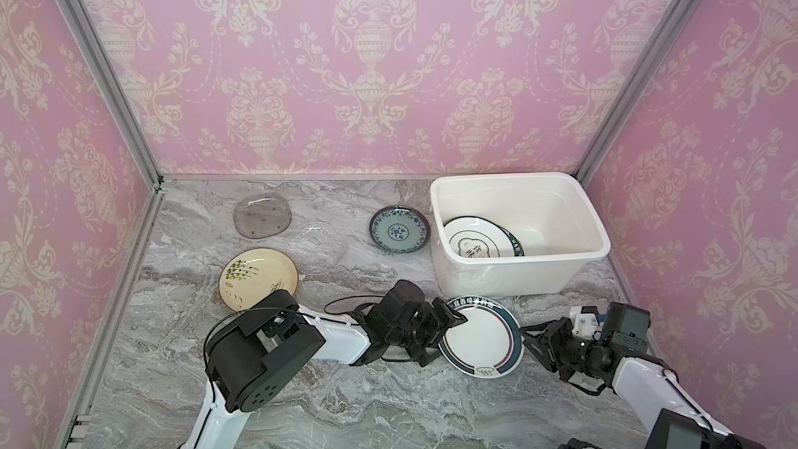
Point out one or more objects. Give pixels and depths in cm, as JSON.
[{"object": "small blue patterned plate", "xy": [399, 228], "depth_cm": 112.2}, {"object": "smoky grey glass plate", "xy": [256, 216], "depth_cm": 115.6}]
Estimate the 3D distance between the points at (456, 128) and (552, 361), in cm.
60.7
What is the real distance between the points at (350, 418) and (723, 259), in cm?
74.6
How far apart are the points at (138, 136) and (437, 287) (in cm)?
83.7
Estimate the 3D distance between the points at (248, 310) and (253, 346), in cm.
4.6
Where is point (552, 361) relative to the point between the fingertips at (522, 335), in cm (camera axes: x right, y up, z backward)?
1.7, -2.3, 9.1
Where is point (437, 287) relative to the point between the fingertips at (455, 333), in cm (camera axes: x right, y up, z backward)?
-1.4, 7.7, -11.1
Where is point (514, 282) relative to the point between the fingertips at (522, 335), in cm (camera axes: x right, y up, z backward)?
2.2, 9.1, -10.2
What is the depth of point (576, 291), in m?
1.01
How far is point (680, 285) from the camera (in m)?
0.92
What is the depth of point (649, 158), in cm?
100.7
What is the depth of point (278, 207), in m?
1.17
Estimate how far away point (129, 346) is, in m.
0.93
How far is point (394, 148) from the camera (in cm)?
120.4
